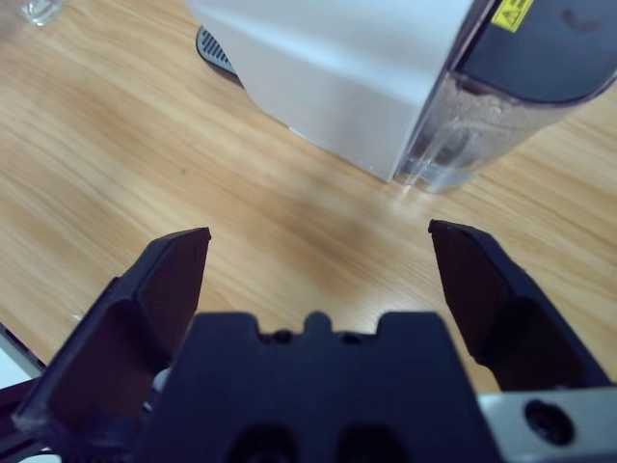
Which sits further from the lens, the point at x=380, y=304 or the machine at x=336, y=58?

point at x=380, y=304

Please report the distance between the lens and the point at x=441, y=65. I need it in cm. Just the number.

13.4

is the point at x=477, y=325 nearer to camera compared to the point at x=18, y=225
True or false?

True

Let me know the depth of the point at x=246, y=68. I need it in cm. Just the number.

24.1

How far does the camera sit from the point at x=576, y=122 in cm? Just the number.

28.2

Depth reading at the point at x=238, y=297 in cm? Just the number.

30.5

